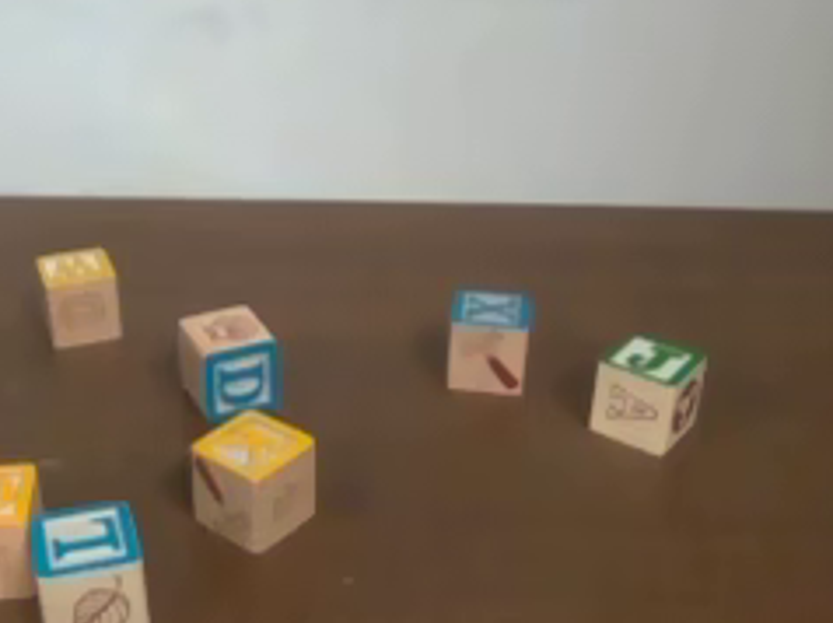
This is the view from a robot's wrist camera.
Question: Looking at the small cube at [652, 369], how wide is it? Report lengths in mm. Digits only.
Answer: 37

